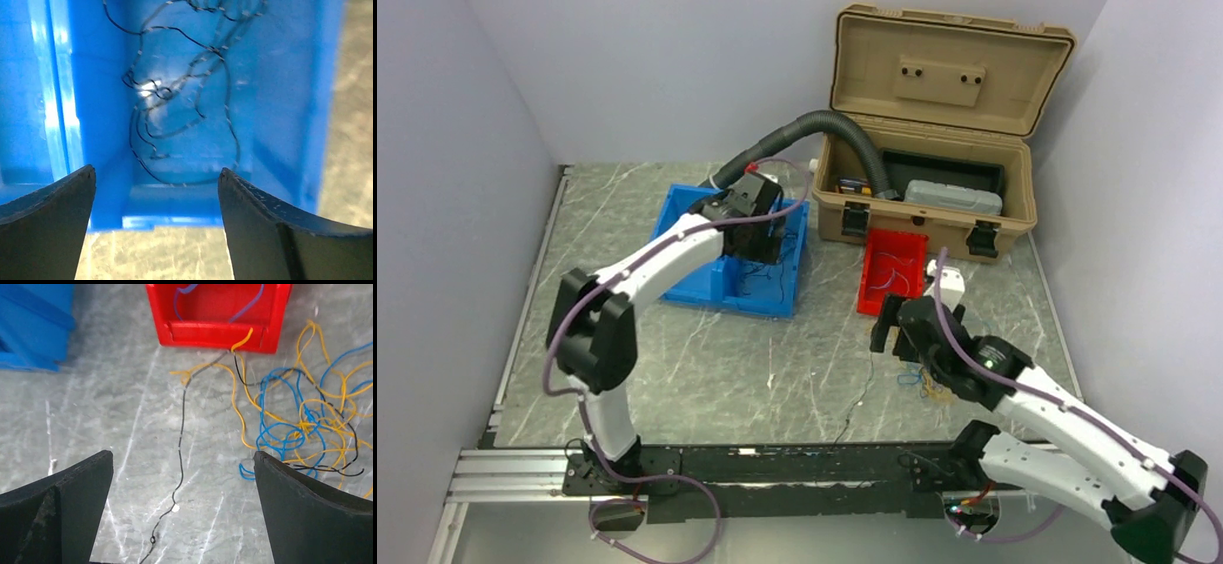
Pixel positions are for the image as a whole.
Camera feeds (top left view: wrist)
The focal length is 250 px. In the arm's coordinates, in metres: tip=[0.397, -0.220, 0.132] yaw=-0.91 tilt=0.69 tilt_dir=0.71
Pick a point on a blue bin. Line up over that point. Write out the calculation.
Blue bin: pixel (8, 116)
Spot straight below the gripper: (166, 137)
Error right in the picture ≈ -0.168 m
Error up in the picture ≈ 0.020 m
Picture right, in the arm's axes = (cos(yaw), sin(yaw)) = (cos(-0.91), sin(-0.91)) = (0.614, -0.790)
Picture up, in the arm's axes = (-sin(yaw), cos(yaw)) = (0.790, 0.614)
Move = error right × picture right + error up × picture up = -0.168 × (0.614, -0.790) + 0.020 × (0.790, 0.614) = (-0.087, 0.145) m
New position = tip + move = (0.397, -0.220) + (-0.087, 0.145) = (0.310, -0.075) m
Length of the move = √((-0.087)² + 0.145²) = 0.169 m
Lined up before the move (within 0.02 m)? 0.169 ≥ 0.02, so no
